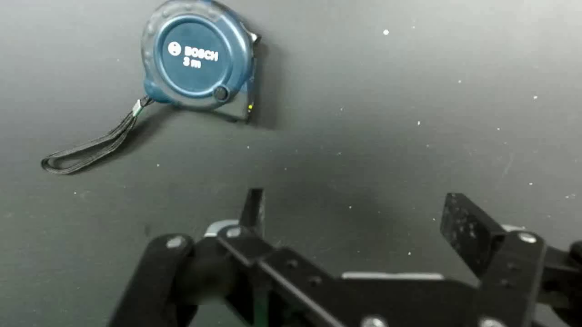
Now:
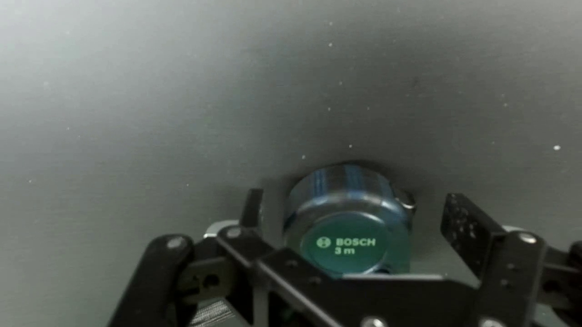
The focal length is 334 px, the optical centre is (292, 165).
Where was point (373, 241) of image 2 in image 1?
[215, 55]
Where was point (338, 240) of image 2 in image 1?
[186, 49]
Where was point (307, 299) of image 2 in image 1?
on the gripper
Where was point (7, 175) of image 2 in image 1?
out of view
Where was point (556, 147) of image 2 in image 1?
[386, 32]
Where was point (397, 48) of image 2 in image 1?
out of view
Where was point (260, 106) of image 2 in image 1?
out of view
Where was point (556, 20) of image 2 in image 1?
out of view
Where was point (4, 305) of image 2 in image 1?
out of view
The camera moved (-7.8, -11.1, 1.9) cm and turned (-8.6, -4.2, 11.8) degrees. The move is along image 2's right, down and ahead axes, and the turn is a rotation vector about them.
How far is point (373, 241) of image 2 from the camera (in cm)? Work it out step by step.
Match in image 1: (215, 55)
Lens distortion: small
Corrected for the turn = (215, 55) rotated by (8.6, 4.2, -11.8) degrees = (210, 16)
Shift in y = 16 - 241 = -225 px
Pixels from centre = 16 - 165 = -149 px
Depth = (focal length * move down - pixels from centre * move ahead) / shift = (334 * (-11.1) - (-149) * 1.9) / (-225) = (-3707.4 - (-283.1)) / (-225) = -3424.3 / (-225) = 15.2 cm
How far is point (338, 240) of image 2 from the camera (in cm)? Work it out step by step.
Match in image 1: (186, 49)
Lens distortion: small
Corrected for the turn = (186, 49) rotated by (8.6, 4.2, -11.8) degrees = (179, 17)
Shift in y = 17 - 240 = -223 px
Pixels from centre = 17 - 165 = -148 px
Depth = (focal length * move down - pixels from centre * move ahead) / shift = (334 * (-11.1) - (-148) * 1.9) / (-223) = (-3707.4 - (-281.2)) / (-223) = -3426.2 / (-223) = 15.4 cm
